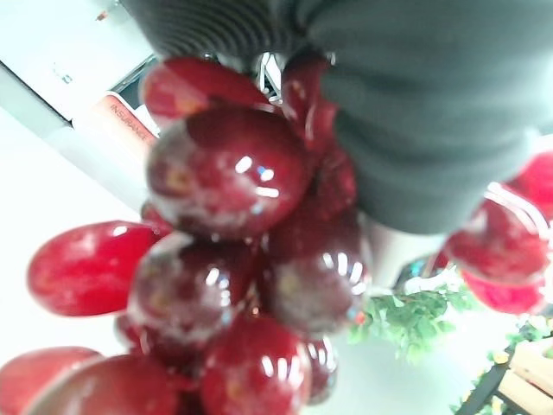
What depth would a depth sensor at the camera report for pixel (55, 260)?

I'd say 7.3 cm.

So how far is pixel (130, 260) from pixel (411, 126)?

Around 8.0 cm, point to point.

Which one is more in the foreground, pixel (411, 126) or pixel (315, 331)?

Pixel (411, 126) is the nearer one.

